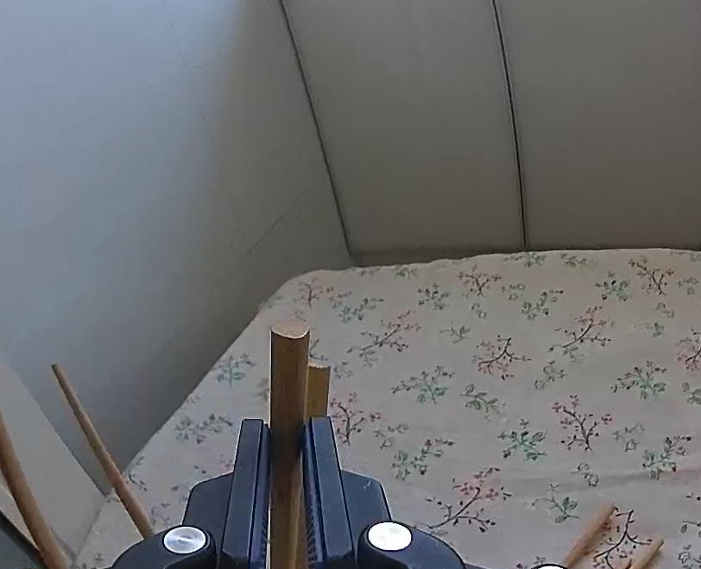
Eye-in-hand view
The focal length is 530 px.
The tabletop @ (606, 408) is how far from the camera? 15.7 inches
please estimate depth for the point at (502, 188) 39.7 inches
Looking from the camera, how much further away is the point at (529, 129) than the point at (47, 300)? 17.5 inches
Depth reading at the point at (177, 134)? 26.6 inches
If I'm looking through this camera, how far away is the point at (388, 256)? 47.0 inches
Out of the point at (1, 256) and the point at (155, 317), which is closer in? the point at (1, 256)
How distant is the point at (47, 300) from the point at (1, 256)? 2.9 inches
